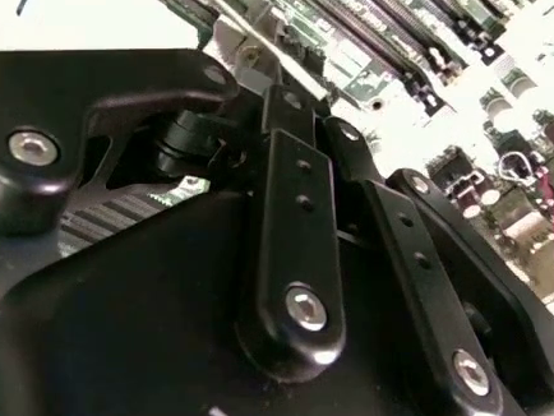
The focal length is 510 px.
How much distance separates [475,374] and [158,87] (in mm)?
77

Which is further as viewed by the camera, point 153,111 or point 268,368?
point 153,111

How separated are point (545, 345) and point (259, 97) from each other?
0.085 metres

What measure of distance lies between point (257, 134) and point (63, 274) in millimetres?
61

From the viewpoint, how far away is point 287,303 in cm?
7.0

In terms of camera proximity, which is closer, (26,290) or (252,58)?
(26,290)

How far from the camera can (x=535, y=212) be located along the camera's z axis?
0.184 metres

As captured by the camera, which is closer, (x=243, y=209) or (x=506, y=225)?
(x=243, y=209)

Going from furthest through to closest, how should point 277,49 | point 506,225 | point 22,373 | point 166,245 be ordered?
point 506,225 > point 277,49 > point 166,245 > point 22,373

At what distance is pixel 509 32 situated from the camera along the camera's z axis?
0.144 meters

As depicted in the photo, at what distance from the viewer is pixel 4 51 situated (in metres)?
0.085

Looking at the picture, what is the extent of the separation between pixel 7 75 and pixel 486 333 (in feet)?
0.345

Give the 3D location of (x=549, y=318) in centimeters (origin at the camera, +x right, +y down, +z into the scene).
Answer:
(5.6, 2.3, 10.8)

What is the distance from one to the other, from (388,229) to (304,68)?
0.066 m

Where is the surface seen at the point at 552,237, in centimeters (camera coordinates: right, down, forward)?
(10.1, 1.1, 19.1)

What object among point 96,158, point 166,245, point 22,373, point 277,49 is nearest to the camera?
point 22,373

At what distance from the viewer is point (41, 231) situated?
77 mm

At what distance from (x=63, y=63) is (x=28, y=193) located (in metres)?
0.034

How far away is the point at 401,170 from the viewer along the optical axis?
0.443 feet

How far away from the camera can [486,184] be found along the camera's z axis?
0.594 ft

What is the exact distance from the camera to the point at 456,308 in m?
0.091

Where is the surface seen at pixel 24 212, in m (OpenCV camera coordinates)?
(-0.037, 0.001, 0.071)

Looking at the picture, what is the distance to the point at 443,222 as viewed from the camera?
12.3 centimetres
